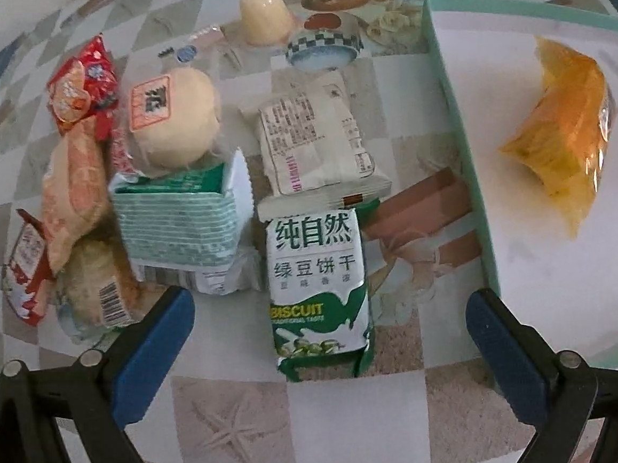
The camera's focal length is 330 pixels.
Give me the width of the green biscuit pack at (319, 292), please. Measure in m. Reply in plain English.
The real-world width of the green biscuit pack at (319, 292) is close to 0.040 meters.
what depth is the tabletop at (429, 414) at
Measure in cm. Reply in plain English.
The distance between the lens and the tabletop at (429, 414) is 12.5 centimeters.
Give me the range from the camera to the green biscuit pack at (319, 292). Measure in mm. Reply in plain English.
Looking through the camera, the green biscuit pack at (319, 292) is about 128 millimeters away.
